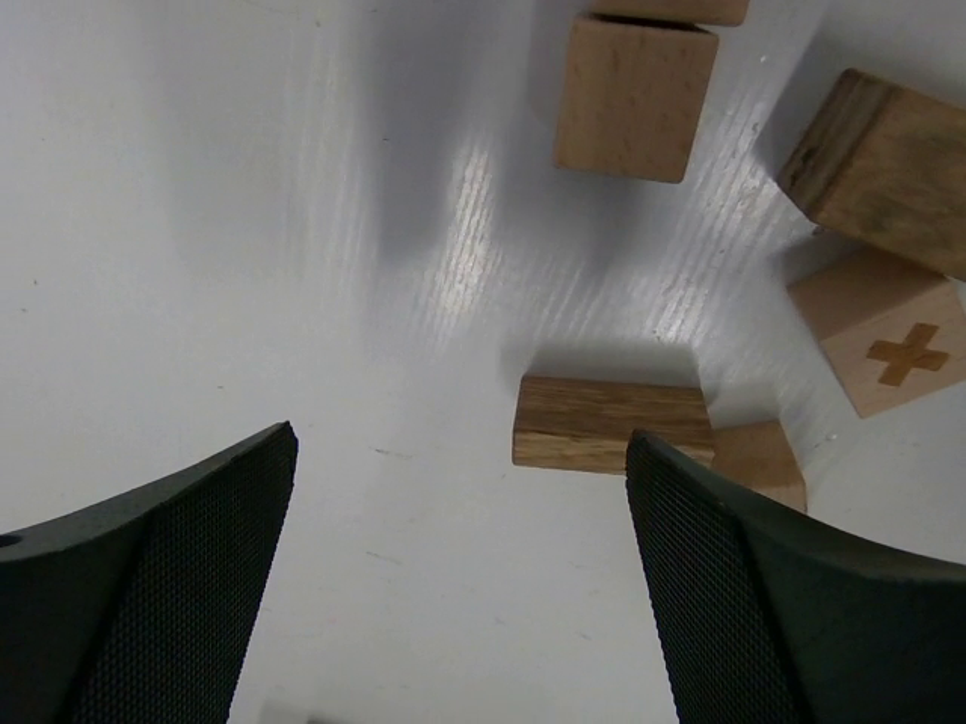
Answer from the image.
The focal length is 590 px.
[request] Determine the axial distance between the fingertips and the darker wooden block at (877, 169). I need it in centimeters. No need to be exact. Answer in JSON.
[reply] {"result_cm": 3}
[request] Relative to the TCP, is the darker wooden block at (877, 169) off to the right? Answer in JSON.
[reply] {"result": true}
